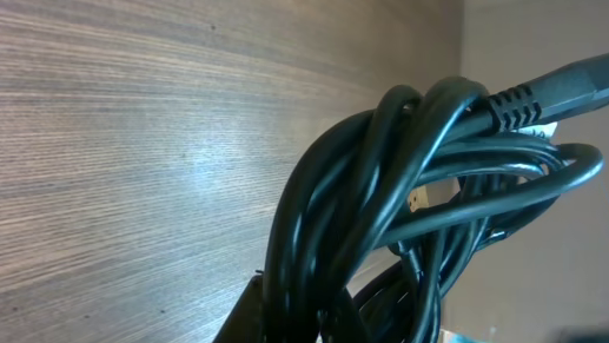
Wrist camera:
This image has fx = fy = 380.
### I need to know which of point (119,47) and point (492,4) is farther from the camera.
point (492,4)

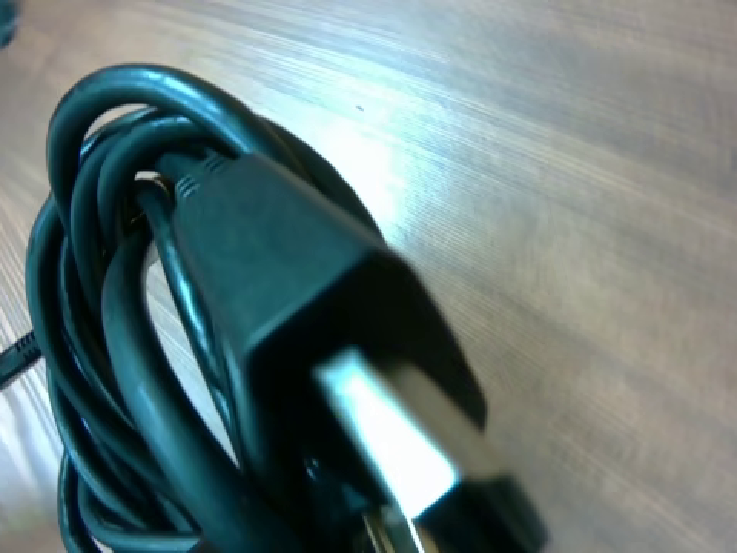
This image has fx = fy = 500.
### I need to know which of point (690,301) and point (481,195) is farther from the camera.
point (481,195)

